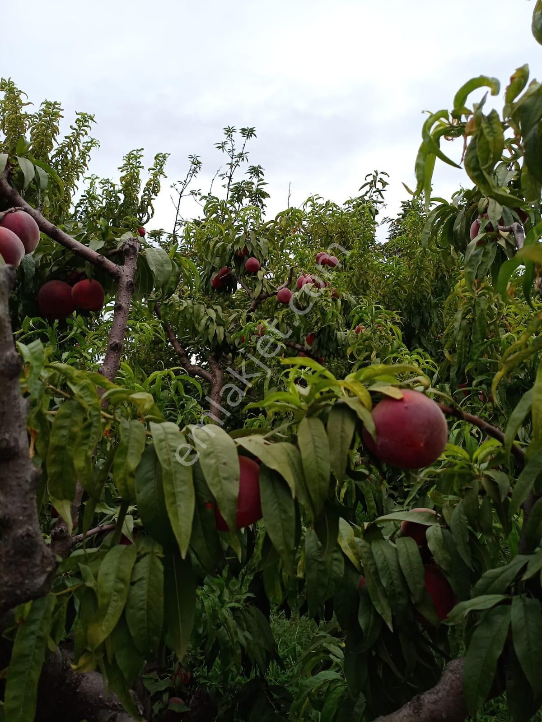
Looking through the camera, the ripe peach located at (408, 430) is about 82.5 centimetres away.
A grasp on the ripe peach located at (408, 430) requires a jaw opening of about 7.1 centimetres.
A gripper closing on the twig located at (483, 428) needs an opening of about 1.0 centimetres.
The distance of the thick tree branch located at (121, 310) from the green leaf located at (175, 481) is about 46.2 centimetres.
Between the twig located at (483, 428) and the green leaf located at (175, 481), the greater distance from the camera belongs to the twig.
